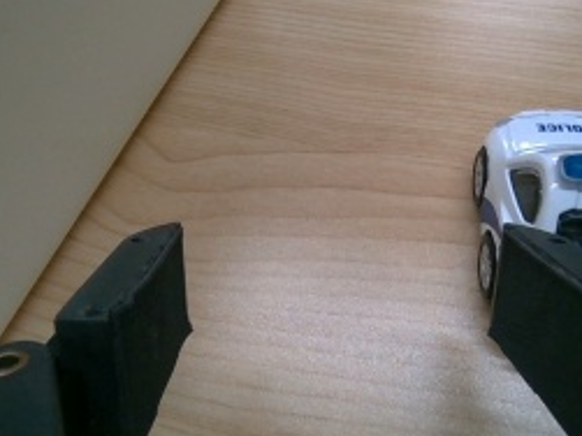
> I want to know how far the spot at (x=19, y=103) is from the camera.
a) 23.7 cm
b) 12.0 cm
b
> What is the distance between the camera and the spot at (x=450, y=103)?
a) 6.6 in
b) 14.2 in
a
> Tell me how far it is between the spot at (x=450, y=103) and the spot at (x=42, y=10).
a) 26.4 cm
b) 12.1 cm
b
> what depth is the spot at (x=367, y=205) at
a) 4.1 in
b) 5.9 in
b
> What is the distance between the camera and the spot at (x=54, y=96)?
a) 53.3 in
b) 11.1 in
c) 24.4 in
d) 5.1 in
d
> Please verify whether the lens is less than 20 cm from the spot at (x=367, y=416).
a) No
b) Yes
b
